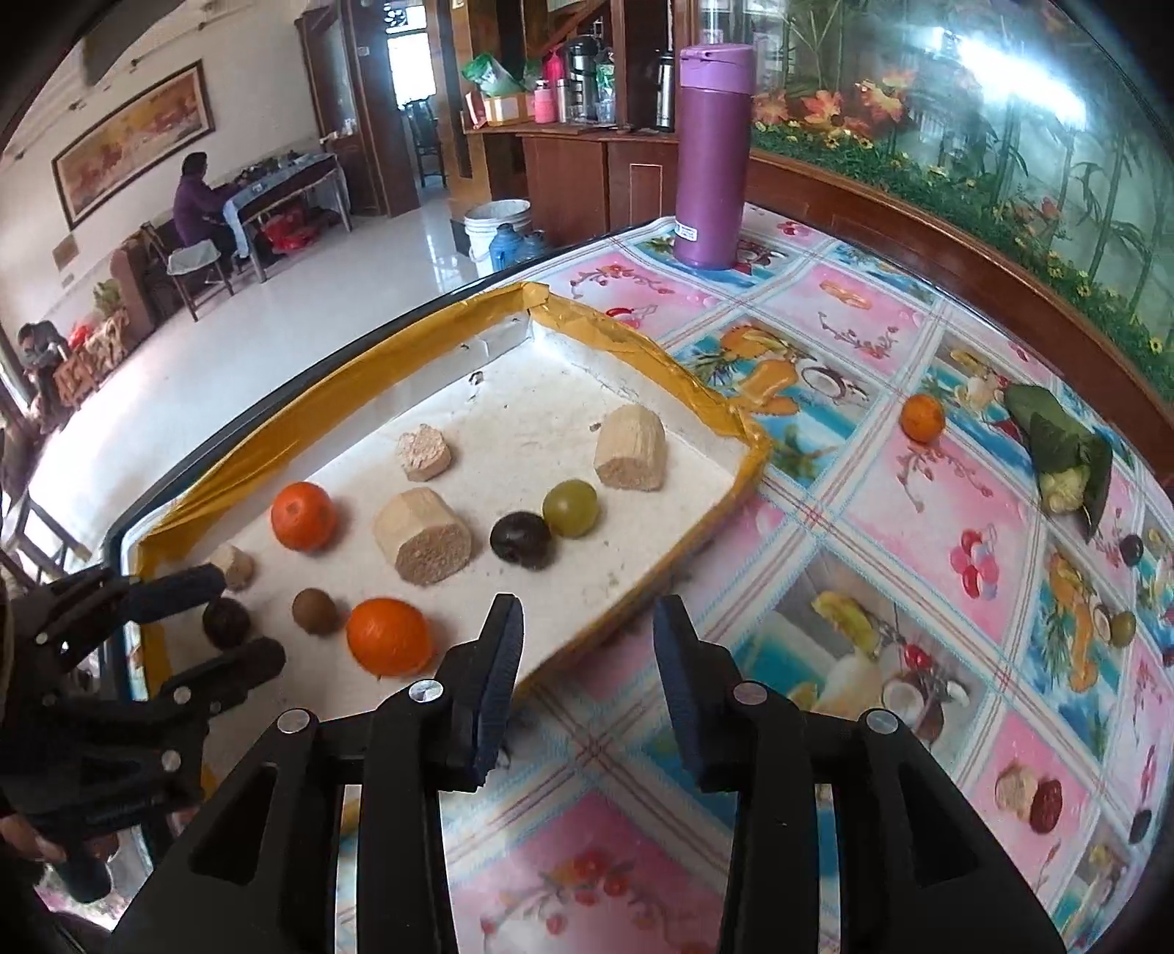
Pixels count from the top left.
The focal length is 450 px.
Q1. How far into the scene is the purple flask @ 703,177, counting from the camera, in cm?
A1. 30.5 cm.

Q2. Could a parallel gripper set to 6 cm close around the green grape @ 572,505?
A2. Yes.

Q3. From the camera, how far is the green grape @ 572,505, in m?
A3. 0.192 m.

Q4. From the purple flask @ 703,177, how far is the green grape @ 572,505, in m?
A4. 0.312 m.

